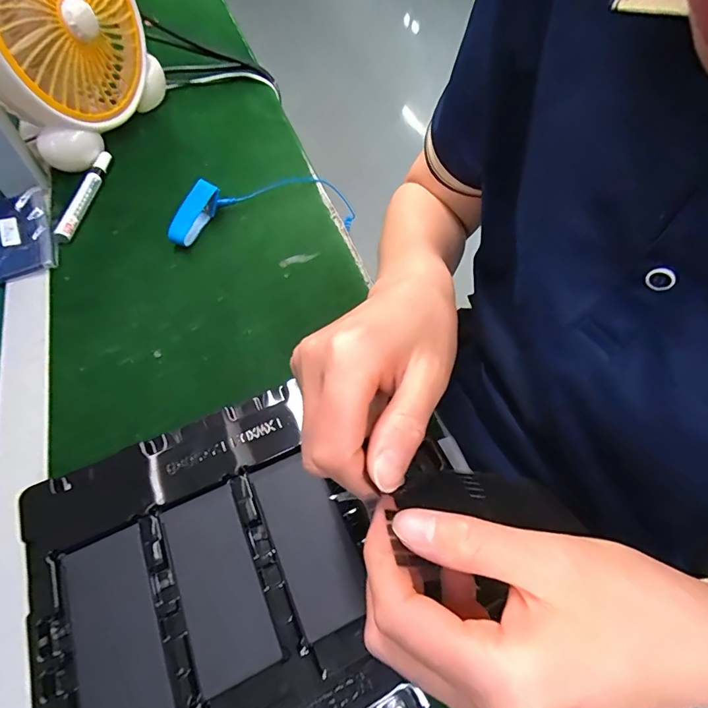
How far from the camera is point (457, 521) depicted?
16.4cm

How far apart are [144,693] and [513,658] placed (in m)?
0.219

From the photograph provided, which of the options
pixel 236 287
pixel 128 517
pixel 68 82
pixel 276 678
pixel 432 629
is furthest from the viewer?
pixel 68 82

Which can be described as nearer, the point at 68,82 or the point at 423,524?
the point at 423,524

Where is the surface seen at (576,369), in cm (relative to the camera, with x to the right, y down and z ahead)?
(13.8, 1.0, 26.6)

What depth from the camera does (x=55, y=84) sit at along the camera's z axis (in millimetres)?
467

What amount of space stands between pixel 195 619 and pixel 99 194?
452mm

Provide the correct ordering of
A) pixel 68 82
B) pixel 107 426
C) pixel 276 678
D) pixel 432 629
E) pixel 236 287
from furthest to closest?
pixel 68 82 → pixel 236 287 → pixel 107 426 → pixel 276 678 → pixel 432 629

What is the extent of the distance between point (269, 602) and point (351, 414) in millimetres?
167

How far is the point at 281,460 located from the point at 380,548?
0.154 meters

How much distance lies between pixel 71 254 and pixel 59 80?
202 millimetres

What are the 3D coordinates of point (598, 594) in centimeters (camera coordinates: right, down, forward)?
(8.4, 8.3, 14.8)

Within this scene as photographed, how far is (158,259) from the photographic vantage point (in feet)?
1.461

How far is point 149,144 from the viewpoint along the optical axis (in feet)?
1.841

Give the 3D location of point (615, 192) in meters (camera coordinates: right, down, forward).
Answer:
(0.124, -0.077, 0.205)

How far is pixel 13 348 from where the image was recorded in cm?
38.7

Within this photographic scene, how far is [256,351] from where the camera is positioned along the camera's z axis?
1.247 ft

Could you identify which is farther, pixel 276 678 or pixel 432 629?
pixel 276 678

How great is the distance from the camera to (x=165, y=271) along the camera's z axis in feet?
1.425

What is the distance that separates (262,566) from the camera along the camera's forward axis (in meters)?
0.275

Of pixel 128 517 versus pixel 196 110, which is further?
pixel 196 110

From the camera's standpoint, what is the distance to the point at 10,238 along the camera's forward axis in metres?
0.439

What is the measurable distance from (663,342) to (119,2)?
2.149ft
